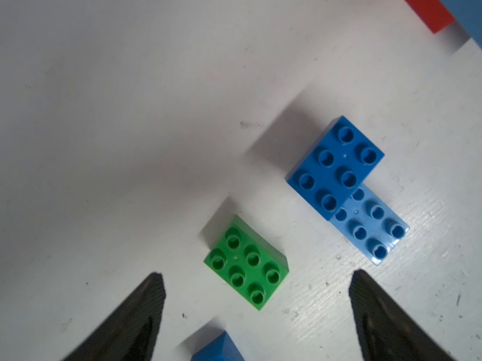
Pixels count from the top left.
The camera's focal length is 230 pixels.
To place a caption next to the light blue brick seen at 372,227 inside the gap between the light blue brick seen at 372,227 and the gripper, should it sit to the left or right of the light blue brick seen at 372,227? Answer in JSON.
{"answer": "left"}

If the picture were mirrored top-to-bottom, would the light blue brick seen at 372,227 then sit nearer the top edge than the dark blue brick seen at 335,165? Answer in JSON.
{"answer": "yes"}

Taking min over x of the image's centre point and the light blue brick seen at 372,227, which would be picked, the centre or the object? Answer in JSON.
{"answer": "the centre"}

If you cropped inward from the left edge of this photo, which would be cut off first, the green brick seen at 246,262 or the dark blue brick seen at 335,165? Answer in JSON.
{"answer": "the green brick"}

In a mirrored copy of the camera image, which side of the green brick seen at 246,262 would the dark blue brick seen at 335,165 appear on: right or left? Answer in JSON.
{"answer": "left"}

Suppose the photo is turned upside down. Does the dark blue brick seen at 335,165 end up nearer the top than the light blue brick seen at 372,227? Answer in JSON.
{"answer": "no"}

